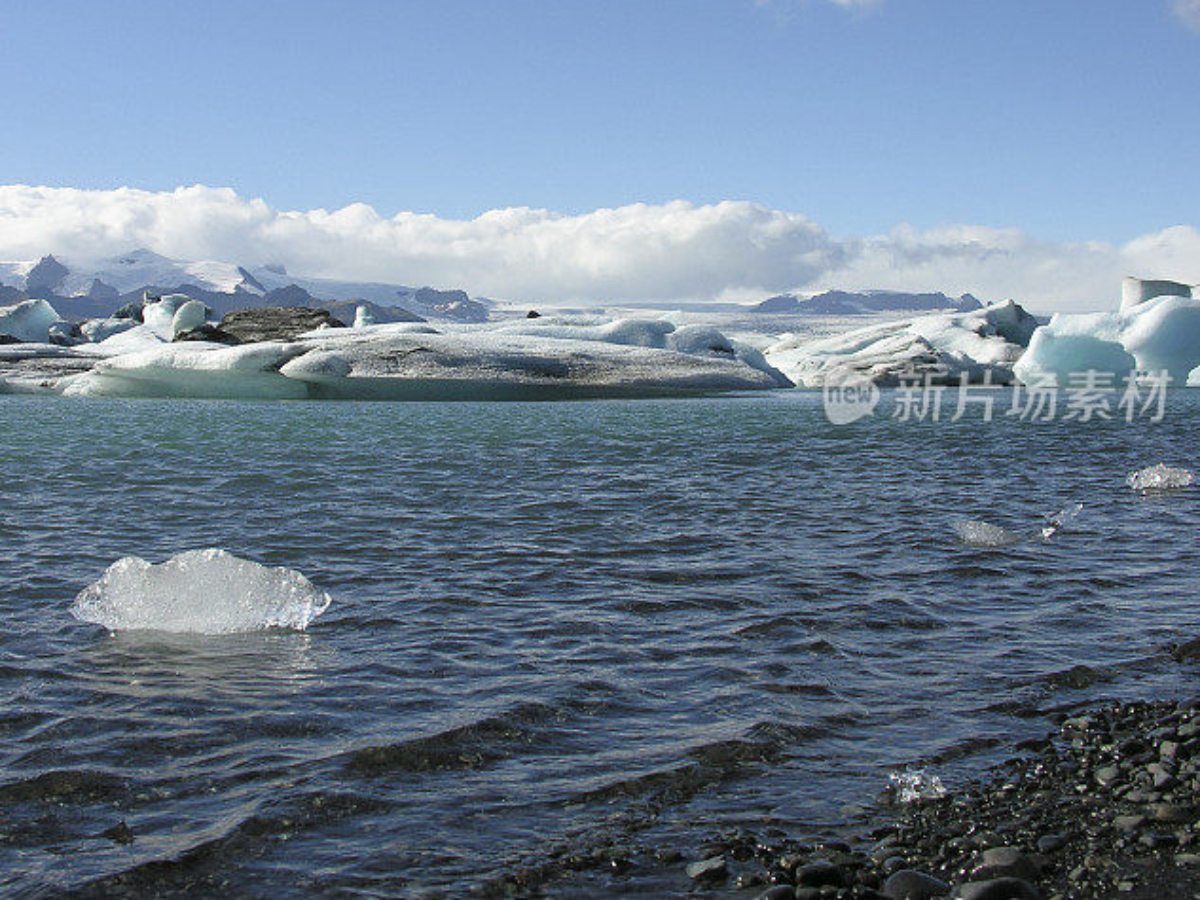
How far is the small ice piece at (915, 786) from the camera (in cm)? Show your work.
Edge pixels: (893, 795), (947, 788)
Actual size ≈ 21.8 cm
Size in the image = sqrt((947 - 893)^2 + (795 - 788)^2) = 54 px
Focal length ≈ 1180 px
Distance = focal length * actual size / size in the image = 1180 * 21.8 / 54 = 476.4 cm
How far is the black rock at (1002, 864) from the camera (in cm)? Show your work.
Edge pixels: (974, 871), (1039, 873)
Actual size ≈ 22.0 cm
Size in the image = sqrt((1039 - 974)^2 + (873 - 871)^2) = 65 px
Distance = focal length * actual size / size in the image = 1180 * 22.0 / 65 = 399.4 cm
